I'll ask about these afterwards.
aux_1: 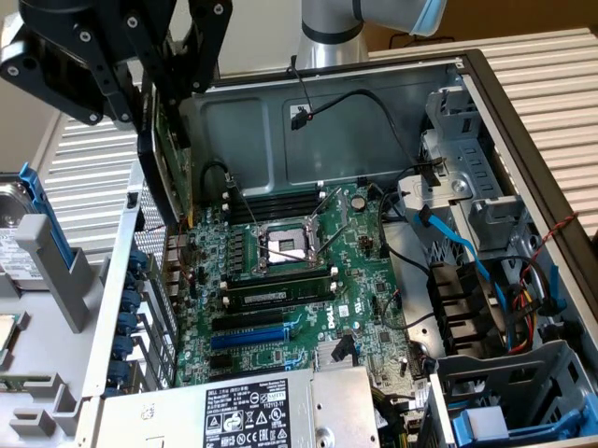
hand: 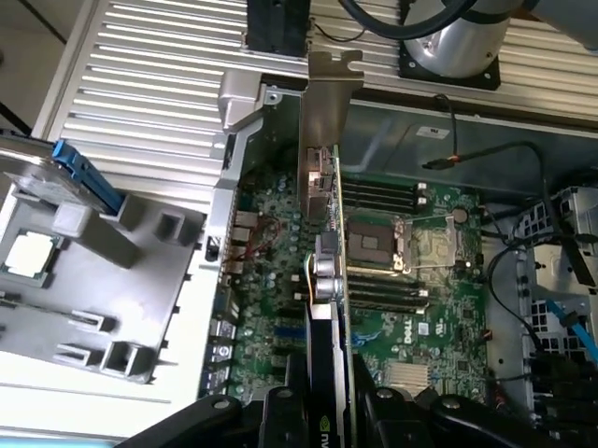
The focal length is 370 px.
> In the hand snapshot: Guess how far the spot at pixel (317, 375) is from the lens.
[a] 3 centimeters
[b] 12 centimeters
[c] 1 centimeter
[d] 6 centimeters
b
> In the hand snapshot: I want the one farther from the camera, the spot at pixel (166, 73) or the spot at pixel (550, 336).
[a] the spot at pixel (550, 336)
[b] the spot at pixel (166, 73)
b
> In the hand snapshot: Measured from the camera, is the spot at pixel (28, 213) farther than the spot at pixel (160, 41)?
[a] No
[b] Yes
a
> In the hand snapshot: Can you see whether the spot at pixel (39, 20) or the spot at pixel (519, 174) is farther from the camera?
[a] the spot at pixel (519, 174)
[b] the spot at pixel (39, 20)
b
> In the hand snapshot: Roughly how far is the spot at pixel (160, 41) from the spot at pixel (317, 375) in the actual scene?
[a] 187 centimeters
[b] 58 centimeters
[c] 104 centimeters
b
